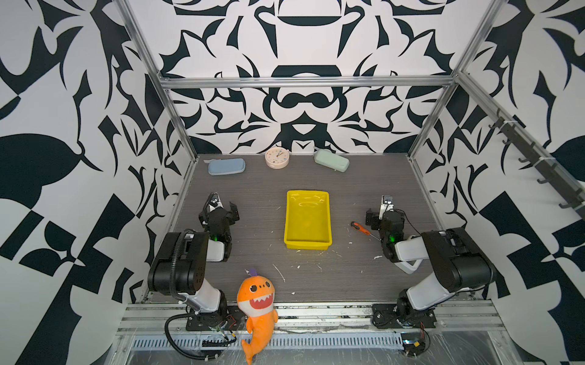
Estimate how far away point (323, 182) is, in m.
1.12
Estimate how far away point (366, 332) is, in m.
0.73
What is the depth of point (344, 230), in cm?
96.2
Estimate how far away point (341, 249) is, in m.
0.91
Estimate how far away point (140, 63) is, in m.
0.87
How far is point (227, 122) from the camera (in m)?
1.13
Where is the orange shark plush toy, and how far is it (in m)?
(255, 294), 0.720 m
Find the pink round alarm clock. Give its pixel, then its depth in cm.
(277, 158), 118.3 cm
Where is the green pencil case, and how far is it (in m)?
(325, 157), 1.195 m
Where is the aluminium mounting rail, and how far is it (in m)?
(292, 316), 0.765 m
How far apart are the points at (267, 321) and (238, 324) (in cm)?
10.6
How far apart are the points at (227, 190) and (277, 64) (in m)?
0.60
